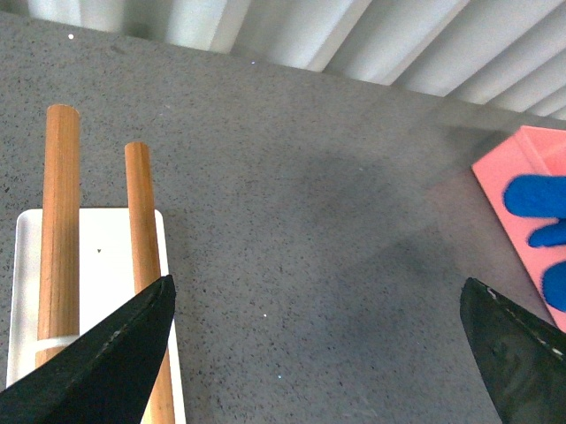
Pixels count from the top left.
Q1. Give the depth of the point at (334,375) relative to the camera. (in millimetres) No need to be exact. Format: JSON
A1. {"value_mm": 328}

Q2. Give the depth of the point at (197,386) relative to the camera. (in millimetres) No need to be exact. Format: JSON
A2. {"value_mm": 274}

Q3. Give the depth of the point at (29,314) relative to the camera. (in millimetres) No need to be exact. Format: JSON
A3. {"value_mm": 247}

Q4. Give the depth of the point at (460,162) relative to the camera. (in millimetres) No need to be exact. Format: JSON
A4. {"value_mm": 610}

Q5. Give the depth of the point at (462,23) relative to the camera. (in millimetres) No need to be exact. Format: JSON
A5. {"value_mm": 548}

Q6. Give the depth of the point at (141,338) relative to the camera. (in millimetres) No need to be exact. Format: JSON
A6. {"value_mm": 81}

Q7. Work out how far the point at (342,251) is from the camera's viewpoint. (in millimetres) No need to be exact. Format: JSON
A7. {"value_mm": 402}

